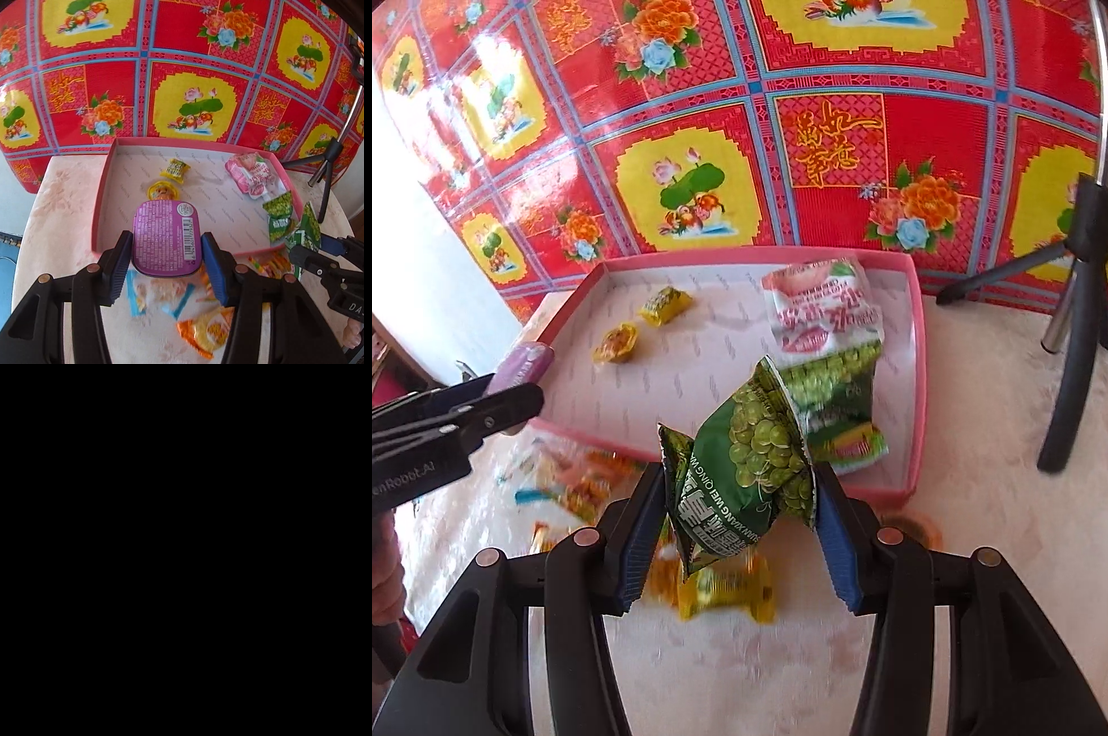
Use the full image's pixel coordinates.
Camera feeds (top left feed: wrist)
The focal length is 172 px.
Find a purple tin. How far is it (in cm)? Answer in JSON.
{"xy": [166, 238], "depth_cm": 10.9}
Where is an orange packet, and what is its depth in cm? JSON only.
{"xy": [206, 333], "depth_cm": 10.8}
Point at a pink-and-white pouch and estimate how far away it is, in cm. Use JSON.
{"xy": [253, 174], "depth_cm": 22.7}
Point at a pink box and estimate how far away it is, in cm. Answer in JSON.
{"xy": [105, 201], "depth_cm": 19.5}
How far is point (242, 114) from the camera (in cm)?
21.8
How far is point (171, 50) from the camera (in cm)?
14.7
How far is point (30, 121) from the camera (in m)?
0.190
